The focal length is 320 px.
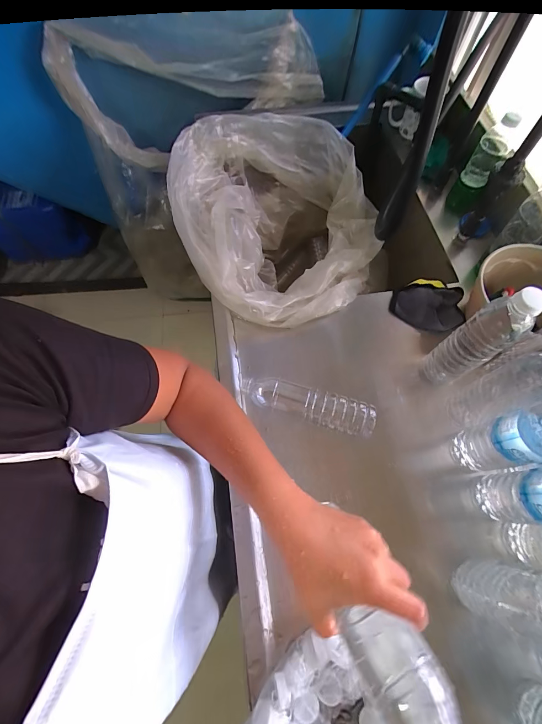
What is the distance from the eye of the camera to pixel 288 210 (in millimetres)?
933

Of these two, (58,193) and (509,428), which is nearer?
(509,428)

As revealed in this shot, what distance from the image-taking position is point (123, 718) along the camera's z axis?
0.206 m

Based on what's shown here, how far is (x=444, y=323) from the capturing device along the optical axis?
0.589 metres

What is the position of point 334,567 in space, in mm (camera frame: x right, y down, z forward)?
(53, 174, 267)

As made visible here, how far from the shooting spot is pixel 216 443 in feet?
1.096

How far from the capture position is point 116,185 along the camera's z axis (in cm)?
106.1

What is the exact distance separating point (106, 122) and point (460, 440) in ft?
3.977

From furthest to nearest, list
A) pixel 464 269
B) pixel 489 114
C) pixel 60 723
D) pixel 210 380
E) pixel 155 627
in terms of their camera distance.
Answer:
pixel 464 269
pixel 489 114
pixel 210 380
pixel 155 627
pixel 60 723

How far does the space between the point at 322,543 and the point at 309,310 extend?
1.261ft

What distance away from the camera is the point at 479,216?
619 millimetres

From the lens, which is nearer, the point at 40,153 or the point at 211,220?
the point at 211,220

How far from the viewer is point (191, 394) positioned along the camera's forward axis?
13.74 inches

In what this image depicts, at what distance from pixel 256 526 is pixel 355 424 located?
0.207 meters

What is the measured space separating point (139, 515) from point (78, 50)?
52.33 inches

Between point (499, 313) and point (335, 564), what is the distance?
1.133ft

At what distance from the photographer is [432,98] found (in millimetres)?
399

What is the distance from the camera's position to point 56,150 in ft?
3.522

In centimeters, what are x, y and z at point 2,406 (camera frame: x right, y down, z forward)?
(-14.9, 2.5, 17.5)

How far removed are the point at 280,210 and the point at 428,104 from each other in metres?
0.581

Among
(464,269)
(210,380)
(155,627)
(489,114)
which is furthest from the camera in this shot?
(464,269)

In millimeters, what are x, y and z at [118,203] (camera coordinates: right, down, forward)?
(-534, -556, 1106)

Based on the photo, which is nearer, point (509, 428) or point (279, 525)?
point (279, 525)
